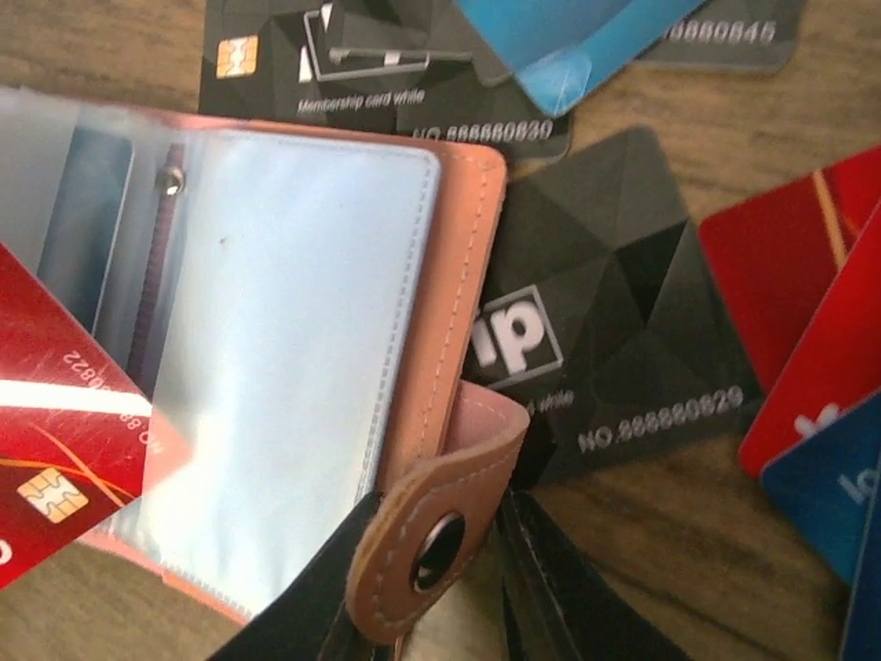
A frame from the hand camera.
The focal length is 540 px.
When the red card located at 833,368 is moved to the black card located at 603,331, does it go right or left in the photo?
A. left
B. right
A. left
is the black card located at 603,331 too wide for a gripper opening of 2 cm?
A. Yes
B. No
A. Yes
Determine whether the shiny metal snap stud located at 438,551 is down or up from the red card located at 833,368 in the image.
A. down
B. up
A. down
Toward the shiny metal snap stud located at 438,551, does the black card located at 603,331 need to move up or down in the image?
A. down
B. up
A. down
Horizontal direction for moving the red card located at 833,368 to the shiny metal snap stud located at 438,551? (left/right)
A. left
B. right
A. left
